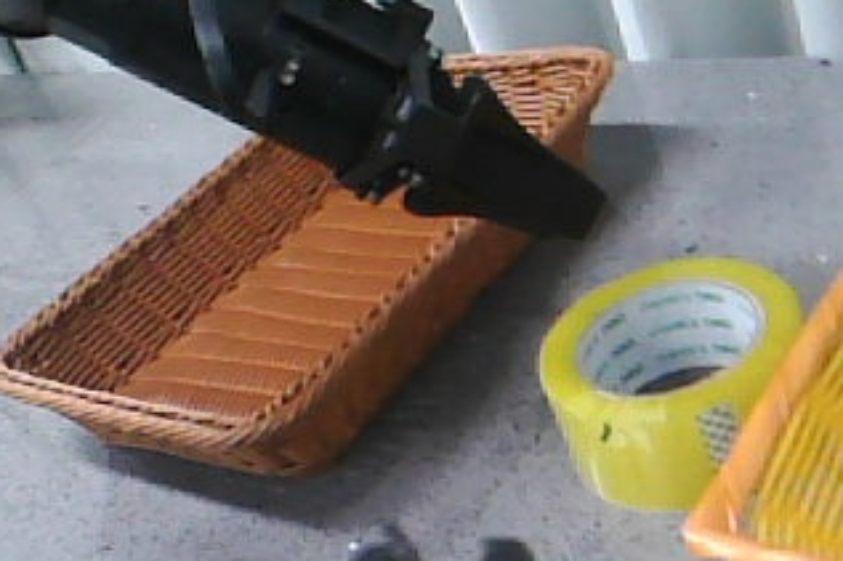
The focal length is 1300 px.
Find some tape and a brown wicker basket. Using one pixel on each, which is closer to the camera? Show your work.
Tape: pixel (658, 362), depth: about 59.6 cm
Brown wicker basket: pixel (248, 328), depth: about 76.3 cm
Comparison: 59.6 < 76.3
Answer: tape
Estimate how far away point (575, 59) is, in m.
0.753
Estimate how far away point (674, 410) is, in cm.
50.2
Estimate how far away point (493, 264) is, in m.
0.693
